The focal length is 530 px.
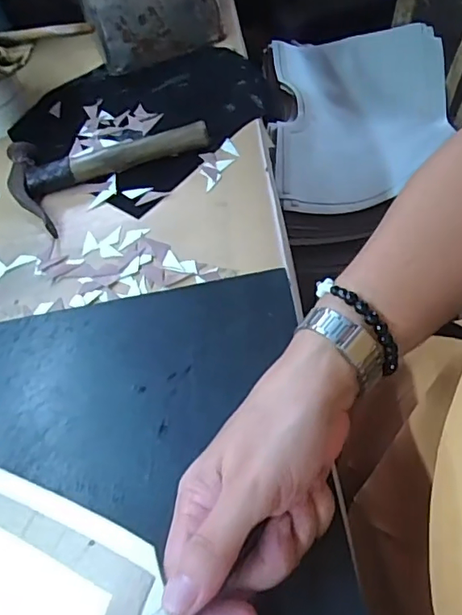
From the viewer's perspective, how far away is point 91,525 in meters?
0.28

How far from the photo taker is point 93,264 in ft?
1.50

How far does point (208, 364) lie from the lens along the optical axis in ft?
1.18

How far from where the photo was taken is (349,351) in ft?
0.86

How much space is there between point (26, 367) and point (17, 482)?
85 millimetres

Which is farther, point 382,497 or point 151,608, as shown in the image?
point 382,497

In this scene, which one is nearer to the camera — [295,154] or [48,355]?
[48,355]

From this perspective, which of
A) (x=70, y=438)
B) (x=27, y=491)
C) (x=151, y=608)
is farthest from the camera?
(x=70, y=438)

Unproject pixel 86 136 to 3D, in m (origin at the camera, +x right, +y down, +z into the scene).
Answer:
(-0.154, -0.183, 0.558)

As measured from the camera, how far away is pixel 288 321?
0.37 metres

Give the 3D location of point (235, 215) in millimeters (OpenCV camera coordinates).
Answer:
(4, -83, 466)

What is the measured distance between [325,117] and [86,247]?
1.892 ft

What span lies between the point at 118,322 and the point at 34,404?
7.5cm

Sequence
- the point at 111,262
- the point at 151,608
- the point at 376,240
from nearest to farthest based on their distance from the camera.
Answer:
the point at 151,608
the point at 376,240
the point at 111,262

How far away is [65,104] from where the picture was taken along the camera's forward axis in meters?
0.59

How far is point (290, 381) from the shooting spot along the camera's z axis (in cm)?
25.7

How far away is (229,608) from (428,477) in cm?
19.3

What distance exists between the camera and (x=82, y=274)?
0.45 metres

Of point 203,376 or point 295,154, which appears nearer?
point 203,376

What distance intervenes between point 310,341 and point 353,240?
0.58 m

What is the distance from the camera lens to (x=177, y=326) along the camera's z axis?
14.97 inches

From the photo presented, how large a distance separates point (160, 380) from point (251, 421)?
12.7 cm

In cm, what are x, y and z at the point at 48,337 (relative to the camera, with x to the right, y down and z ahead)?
(-12.9, 2.0, 39.4)
